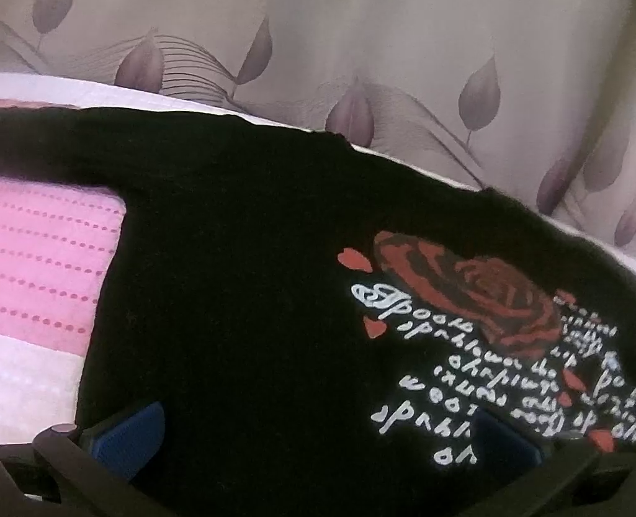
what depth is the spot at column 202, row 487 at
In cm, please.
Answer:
12.5
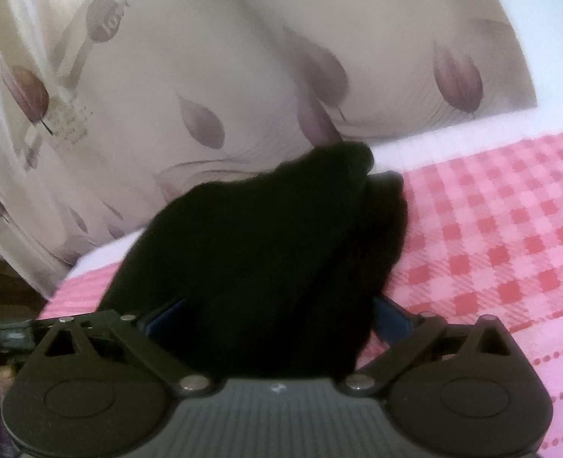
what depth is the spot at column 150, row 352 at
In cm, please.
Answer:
6.7
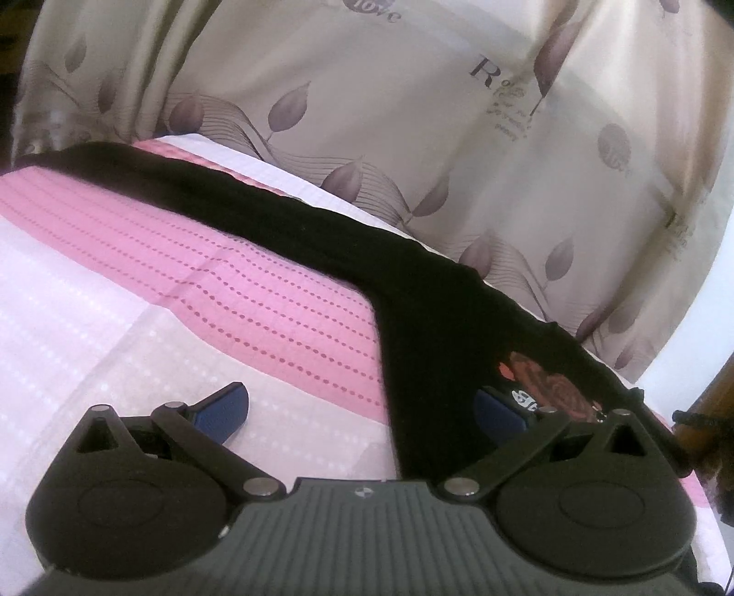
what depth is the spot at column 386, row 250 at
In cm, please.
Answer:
37.5
